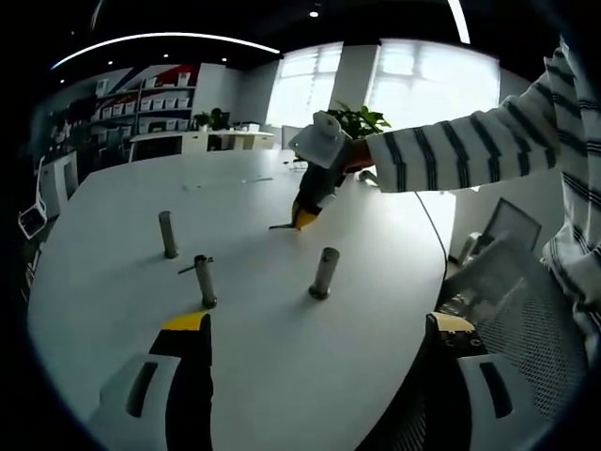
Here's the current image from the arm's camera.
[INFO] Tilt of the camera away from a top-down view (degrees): 62
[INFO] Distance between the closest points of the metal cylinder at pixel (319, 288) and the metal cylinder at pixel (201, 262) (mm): 112
